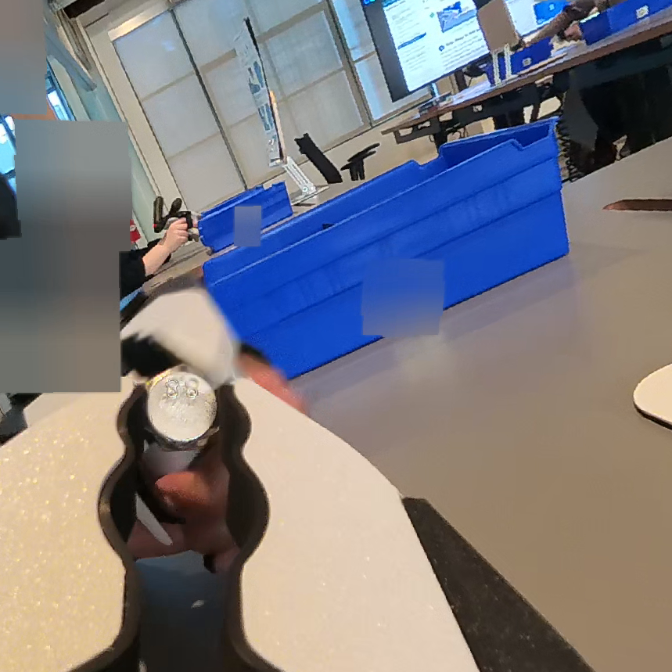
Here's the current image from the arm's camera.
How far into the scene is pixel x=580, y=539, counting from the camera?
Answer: 250 mm
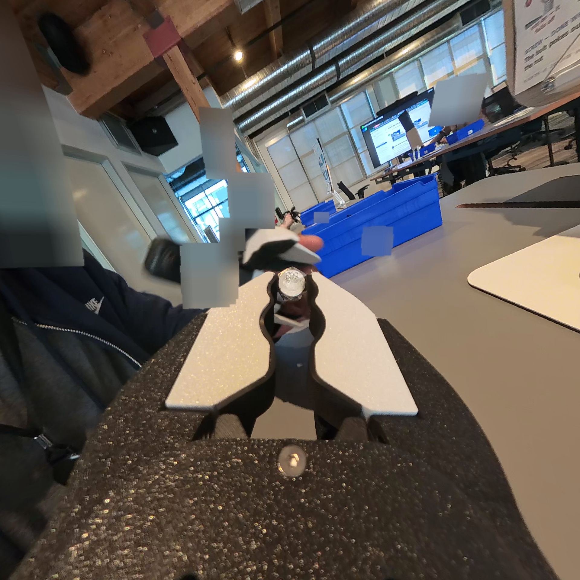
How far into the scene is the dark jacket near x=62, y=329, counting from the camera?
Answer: 290 mm
